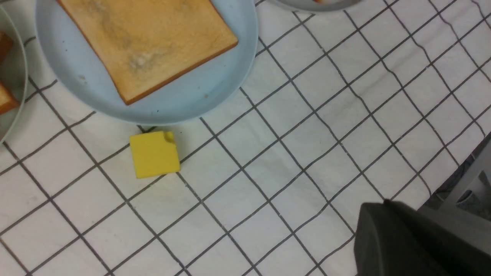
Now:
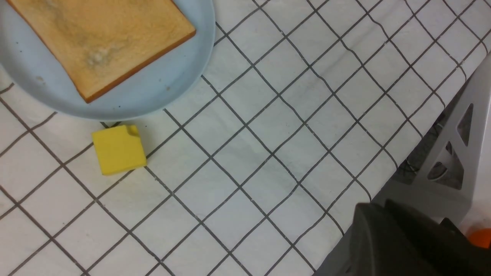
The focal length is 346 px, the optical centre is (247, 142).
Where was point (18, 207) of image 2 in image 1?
[50, 201]
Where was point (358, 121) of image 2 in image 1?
[394, 144]
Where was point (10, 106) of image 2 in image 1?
[51, 103]
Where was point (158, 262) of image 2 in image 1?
[182, 268]
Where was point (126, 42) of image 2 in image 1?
[169, 48]
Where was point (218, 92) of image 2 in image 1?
[254, 105]
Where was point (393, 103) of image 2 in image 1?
[431, 129]
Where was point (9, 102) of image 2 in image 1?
[50, 99]
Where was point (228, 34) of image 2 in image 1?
[268, 47]
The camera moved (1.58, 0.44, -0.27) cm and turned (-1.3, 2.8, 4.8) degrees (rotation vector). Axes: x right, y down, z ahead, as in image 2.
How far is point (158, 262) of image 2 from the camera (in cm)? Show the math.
Match in image 1: (182, 268)
Lens distortion: small
Corrected for the turn = (182, 268) rotated by (1.3, -2.8, -4.8) degrees = (175, 266)
Disparity in x = 175 - 158 = 17 px
Pixels from centre = 175 - 247 = -72 px
Depth = (focal length · move right - pixels from centre · move ahead) / disparity = (346 · 1.58 - (-72) · (-0.27)) / 17 = (546.68 - 19.44) / 17 = 527.24 / 17 = 31.0 cm
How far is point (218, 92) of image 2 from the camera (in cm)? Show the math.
Match in image 1: (254, 105)
Lens distortion: small
Corrected for the turn = (254, 105) rotated by (1.3, -2.8, -4.8) degrees = (234, 97)
Disparity in x = 234 - 218 = 16 px
Pixels from centre = 234 - 247 = -13 px
Depth = (focal length · move right - pixels from centre · move ahead) / disparity = (346 · 1.58 - (-13) · (-0.27)) / 16 = (546.68 - 3.51) / 16 = 543.17 / 16 = 33.9 cm
